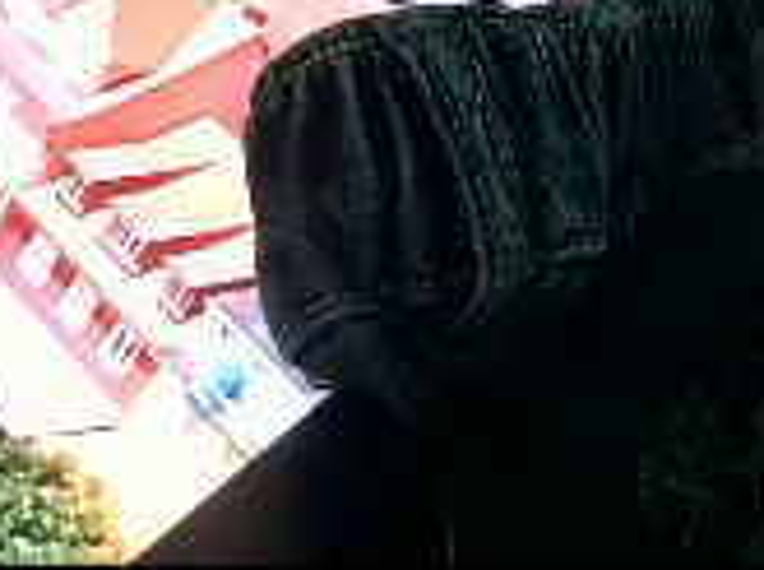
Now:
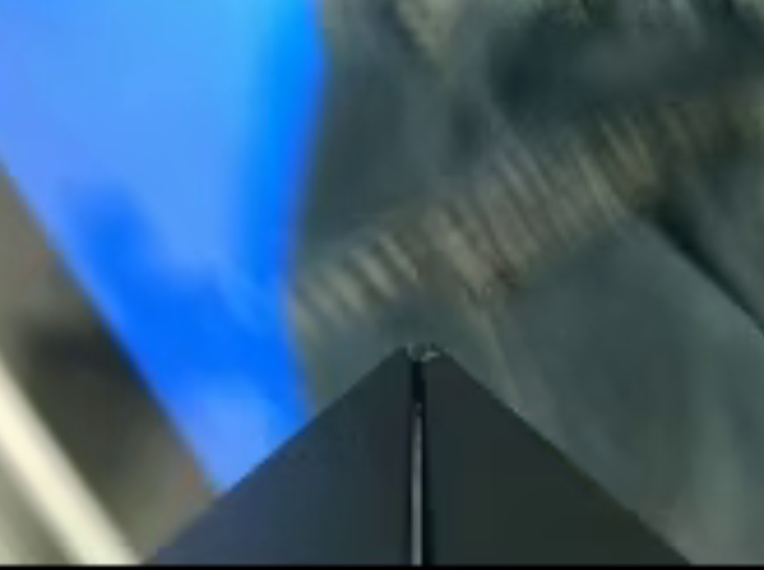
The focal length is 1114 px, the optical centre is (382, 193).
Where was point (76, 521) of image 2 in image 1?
out of view
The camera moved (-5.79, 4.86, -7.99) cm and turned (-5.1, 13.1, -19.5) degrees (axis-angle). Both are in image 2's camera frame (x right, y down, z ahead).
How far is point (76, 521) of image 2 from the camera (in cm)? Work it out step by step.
In image 1: out of view, so can't triangulate
Depth ~ 33.1 cm
